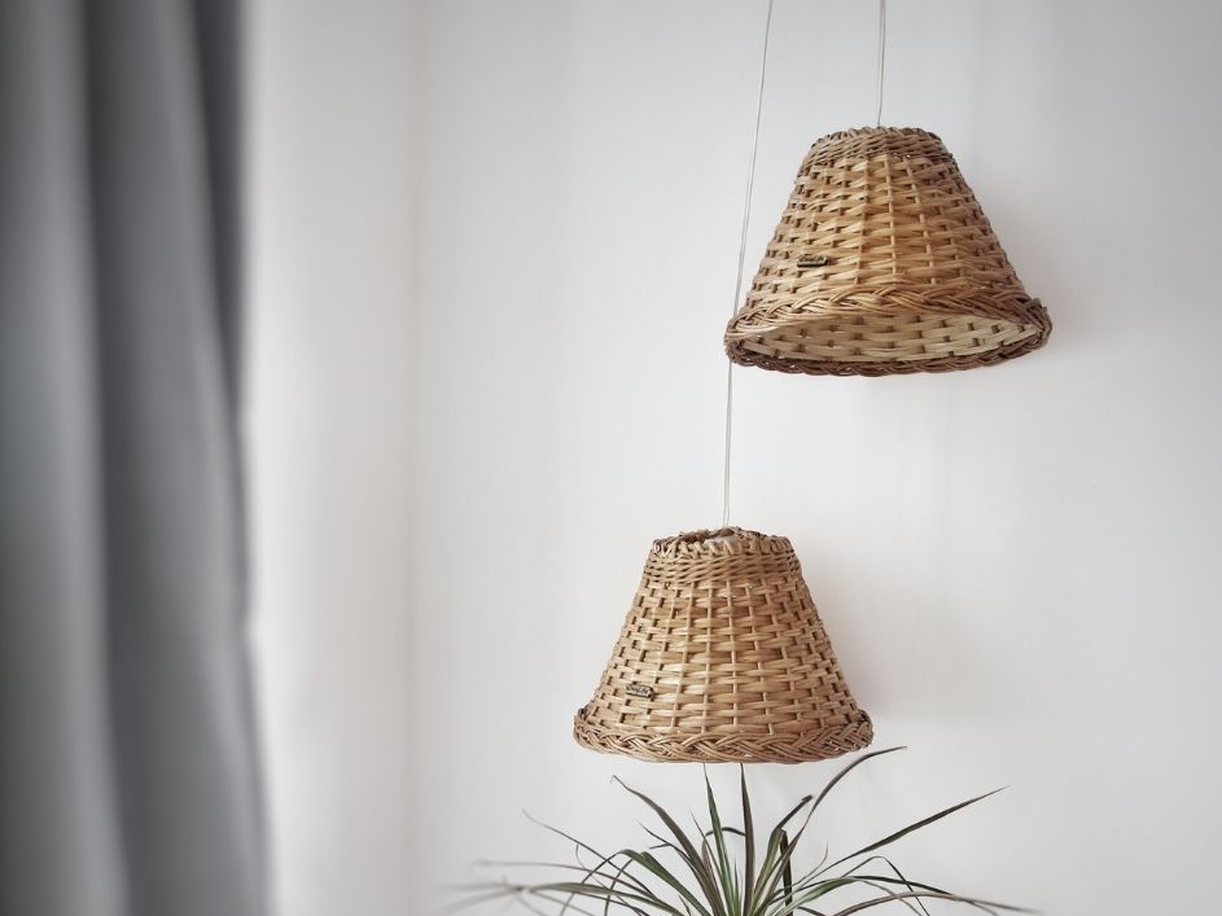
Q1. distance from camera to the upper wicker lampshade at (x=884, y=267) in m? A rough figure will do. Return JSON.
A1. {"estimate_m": 1.4}

